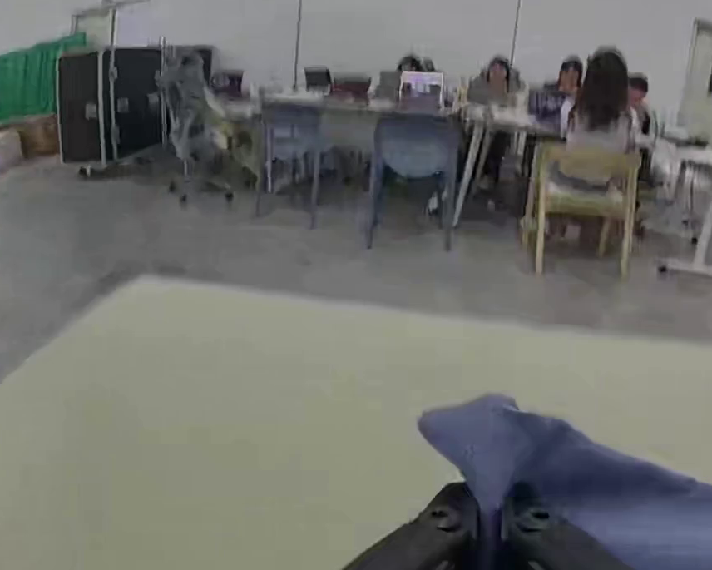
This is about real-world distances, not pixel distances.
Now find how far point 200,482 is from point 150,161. Approx. 5.28 metres
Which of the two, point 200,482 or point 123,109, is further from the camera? Point 123,109
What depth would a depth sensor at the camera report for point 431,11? Approx. 4.67 metres
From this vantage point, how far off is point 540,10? Approx. 4.30 metres
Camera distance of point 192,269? Approx. 2.48 metres
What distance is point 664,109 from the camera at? Approx. 4.28 metres
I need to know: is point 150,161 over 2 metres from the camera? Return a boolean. True
